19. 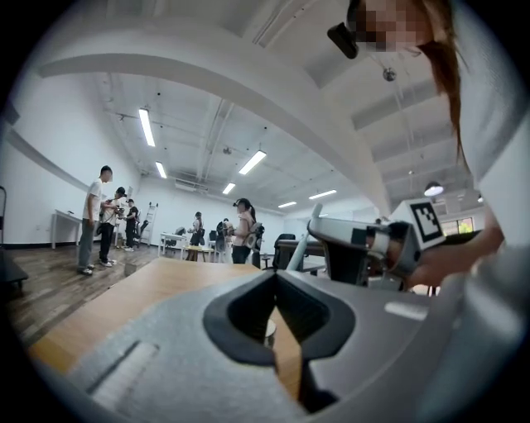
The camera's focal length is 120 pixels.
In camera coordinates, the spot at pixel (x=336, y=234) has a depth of 0.13 m.
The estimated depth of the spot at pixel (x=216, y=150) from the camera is 3.22 m.
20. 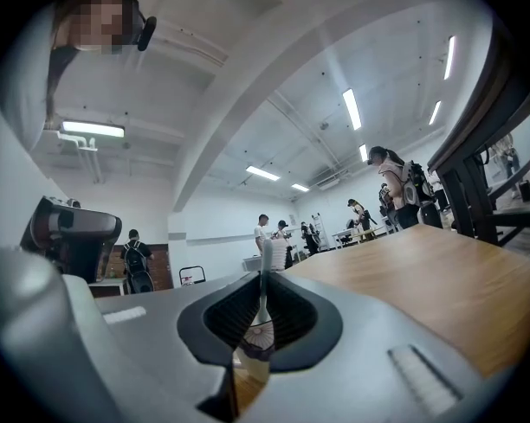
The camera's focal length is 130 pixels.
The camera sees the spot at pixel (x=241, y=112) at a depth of 0.96 m.
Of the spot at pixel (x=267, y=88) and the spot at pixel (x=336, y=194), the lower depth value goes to the spot at pixel (x=267, y=88).
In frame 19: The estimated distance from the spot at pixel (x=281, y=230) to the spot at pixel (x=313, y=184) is 2.37 m.
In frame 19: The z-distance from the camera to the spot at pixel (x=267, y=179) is 4.67 m.
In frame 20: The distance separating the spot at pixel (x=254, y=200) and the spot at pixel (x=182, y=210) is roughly 2.32 m.
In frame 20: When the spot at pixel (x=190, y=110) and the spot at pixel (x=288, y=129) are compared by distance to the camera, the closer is the spot at pixel (x=190, y=110).
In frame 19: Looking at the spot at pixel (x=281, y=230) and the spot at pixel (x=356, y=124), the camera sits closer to the spot at pixel (x=356, y=124).
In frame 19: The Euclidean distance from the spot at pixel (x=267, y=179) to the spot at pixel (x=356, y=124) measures 3.32 m.
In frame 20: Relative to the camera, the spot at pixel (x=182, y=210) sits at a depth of 2.43 m.
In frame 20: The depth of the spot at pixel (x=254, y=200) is 4.27 m.
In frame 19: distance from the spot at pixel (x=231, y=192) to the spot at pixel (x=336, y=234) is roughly 5.24 m
